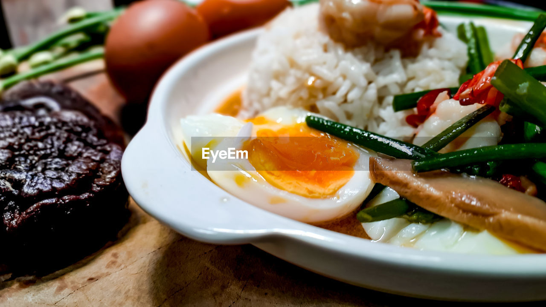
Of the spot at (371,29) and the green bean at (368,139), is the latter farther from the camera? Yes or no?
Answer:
No.
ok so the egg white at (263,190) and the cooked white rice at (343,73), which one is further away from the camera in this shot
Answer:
The cooked white rice.
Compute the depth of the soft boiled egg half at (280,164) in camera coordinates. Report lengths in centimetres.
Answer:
About 14.5 centimetres.
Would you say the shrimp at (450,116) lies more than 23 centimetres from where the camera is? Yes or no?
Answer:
No.
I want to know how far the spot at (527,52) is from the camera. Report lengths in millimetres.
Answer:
About 156 millimetres.
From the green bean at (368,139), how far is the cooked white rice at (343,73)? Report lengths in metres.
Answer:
About 0.046 metres.
